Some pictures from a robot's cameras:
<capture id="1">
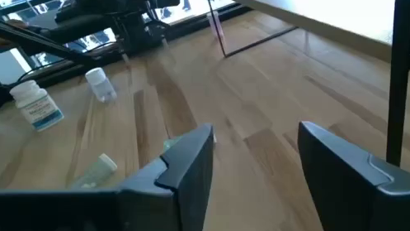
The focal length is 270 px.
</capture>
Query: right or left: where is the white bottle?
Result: left
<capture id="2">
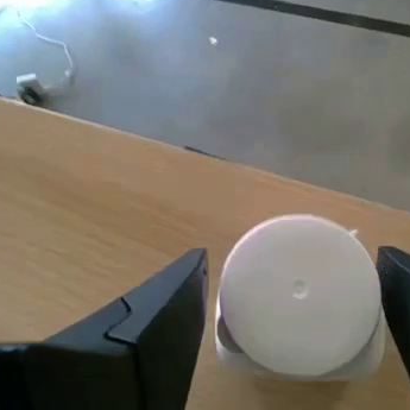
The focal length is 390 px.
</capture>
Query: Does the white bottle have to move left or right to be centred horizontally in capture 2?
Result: left
